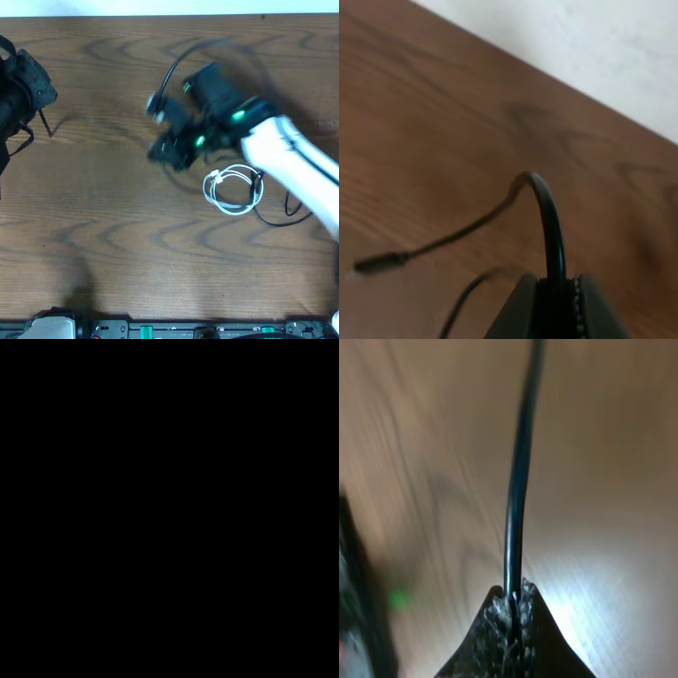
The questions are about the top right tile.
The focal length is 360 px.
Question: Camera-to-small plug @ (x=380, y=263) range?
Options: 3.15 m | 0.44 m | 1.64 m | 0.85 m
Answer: 0.44 m

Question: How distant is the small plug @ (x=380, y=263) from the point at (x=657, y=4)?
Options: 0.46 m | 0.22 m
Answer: 0.46 m

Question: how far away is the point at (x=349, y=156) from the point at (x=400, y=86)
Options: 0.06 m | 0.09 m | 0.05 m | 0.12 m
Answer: 0.12 m

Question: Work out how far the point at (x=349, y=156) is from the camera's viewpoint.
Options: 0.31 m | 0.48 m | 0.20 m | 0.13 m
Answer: 0.48 m

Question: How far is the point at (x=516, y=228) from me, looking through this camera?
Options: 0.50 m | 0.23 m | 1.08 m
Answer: 0.50 m

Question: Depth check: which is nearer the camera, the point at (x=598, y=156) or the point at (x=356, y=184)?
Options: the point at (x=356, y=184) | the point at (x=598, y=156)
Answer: the point at (x=356, y=184)

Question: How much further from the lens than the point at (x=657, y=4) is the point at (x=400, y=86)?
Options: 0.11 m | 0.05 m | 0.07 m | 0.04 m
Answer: 0.11 m

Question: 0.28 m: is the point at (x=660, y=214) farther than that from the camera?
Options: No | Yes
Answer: Yes

